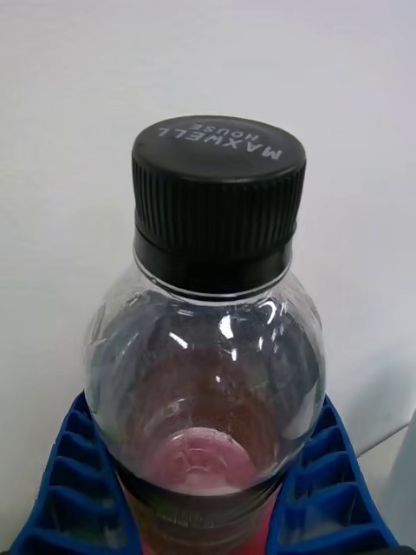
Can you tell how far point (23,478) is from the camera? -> about 22.7 centimeters
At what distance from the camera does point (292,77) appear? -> about 20.0 centimeters
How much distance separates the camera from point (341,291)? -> about 29.8 centimeters
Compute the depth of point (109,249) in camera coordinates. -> about 19.0 centimeters
